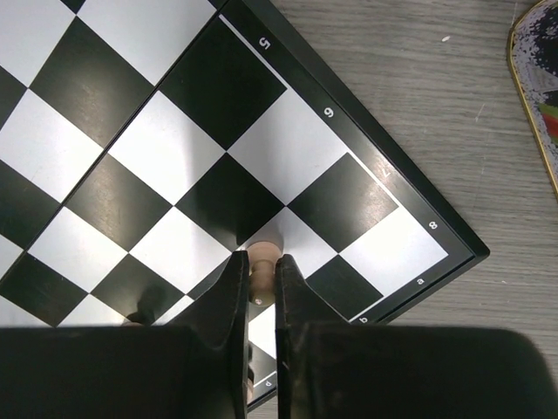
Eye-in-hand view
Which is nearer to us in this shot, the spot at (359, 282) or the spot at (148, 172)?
The spot at (148, 172).
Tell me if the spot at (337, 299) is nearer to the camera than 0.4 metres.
Yep.
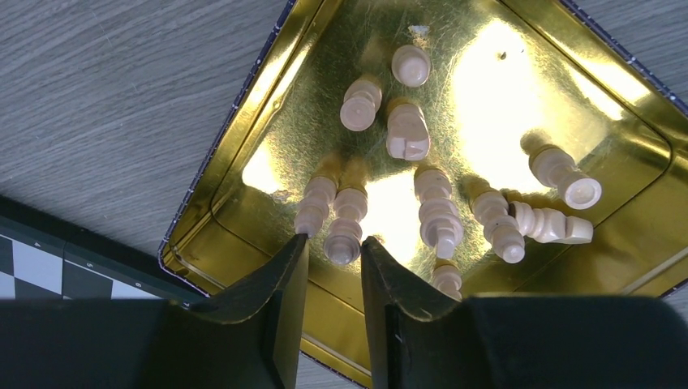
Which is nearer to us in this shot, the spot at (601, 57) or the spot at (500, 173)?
The spot at (601, 57).
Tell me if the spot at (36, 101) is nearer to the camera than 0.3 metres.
Yep.
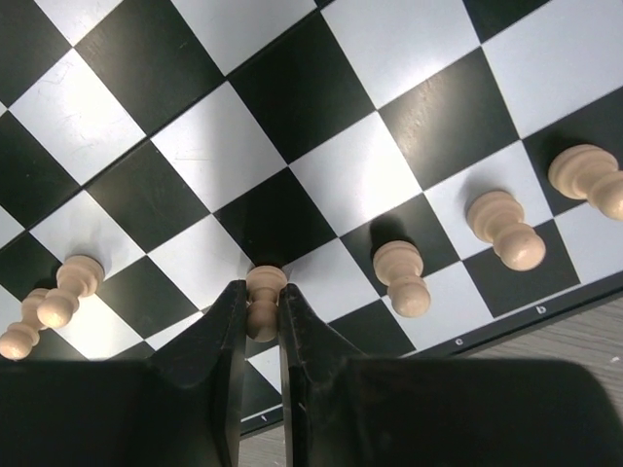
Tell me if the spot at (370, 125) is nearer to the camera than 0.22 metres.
Yep.
